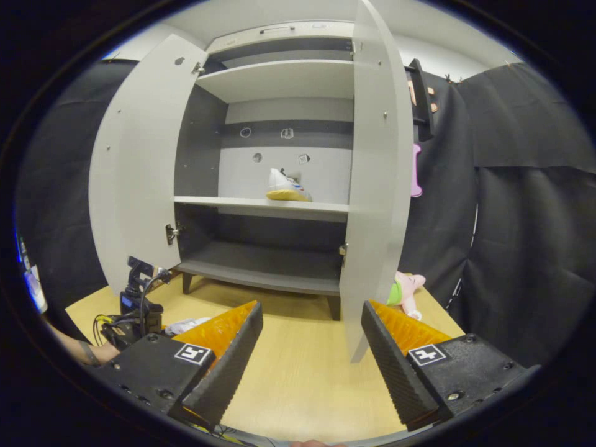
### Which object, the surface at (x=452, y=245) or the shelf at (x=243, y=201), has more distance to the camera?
The surface at (x=452, y=245).

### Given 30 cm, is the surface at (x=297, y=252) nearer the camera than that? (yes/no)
No.

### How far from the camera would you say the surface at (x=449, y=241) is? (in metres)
0.830 m.

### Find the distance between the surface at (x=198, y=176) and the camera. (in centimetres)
57.8 cm.

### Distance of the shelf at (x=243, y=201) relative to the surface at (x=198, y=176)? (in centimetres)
27.9 cm.

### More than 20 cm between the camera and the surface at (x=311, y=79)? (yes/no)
Yes.

